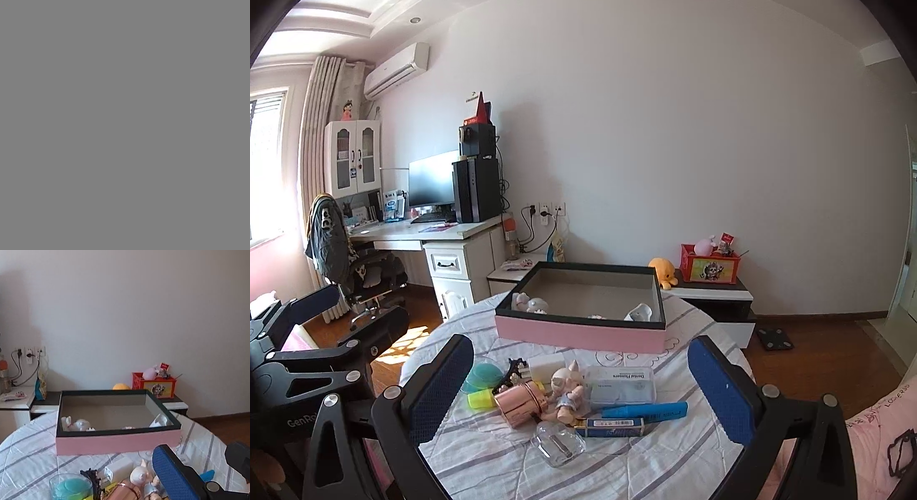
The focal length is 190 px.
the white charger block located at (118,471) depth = 0.3 m
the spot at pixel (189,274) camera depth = 1.6 m
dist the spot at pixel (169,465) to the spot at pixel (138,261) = 1.8 m
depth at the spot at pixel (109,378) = 1.7 m
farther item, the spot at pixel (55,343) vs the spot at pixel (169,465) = the spot at pixel (55,343)
